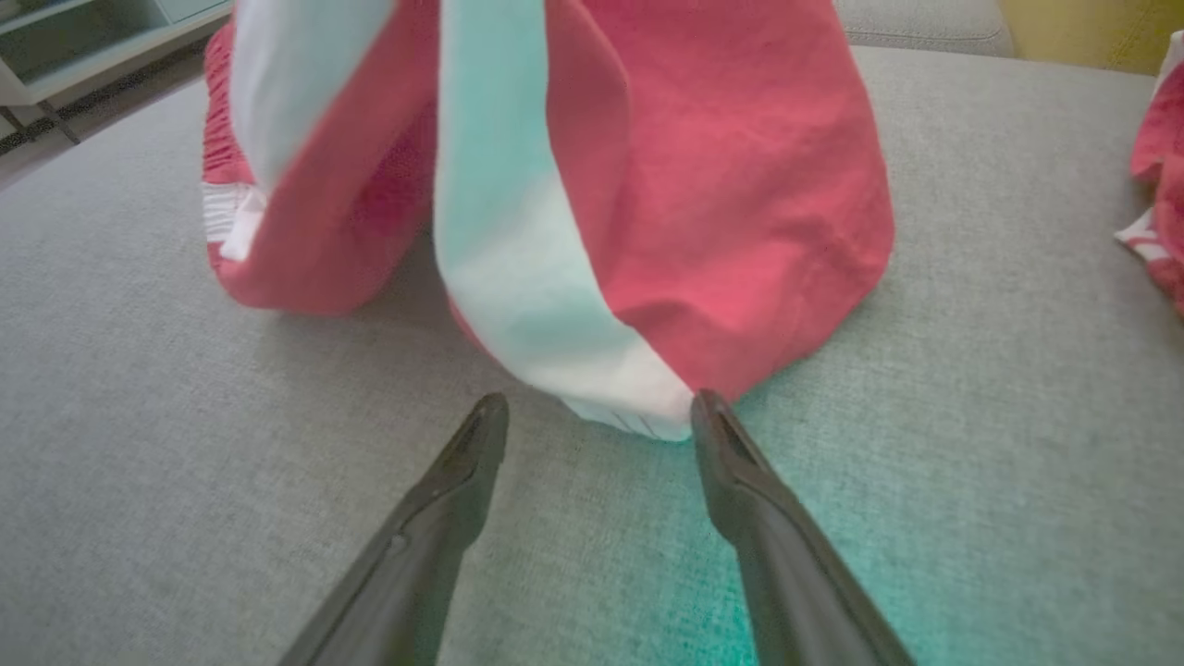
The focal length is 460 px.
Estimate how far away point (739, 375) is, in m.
0.12
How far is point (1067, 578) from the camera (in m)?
0.09
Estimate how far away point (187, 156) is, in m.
0.26
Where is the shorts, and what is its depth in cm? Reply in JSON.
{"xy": [741, 184], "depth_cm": 11.9}
